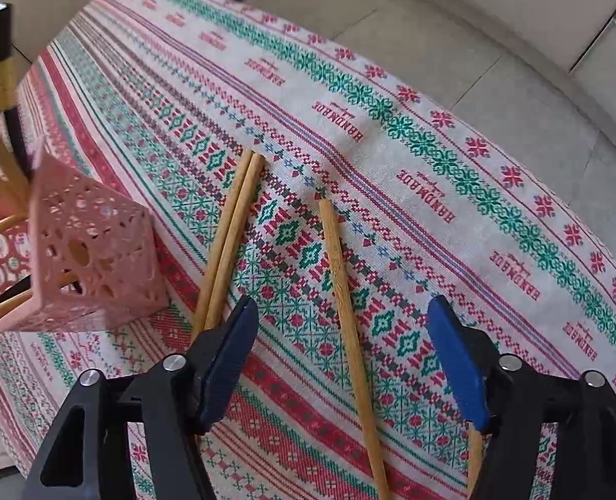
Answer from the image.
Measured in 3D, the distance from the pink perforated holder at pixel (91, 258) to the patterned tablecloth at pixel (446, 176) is 19.0 cm.
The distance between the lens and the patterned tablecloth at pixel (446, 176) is 16.2 cm.
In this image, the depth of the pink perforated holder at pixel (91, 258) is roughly 11.8 cm.
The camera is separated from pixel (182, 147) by 19.4 cm.
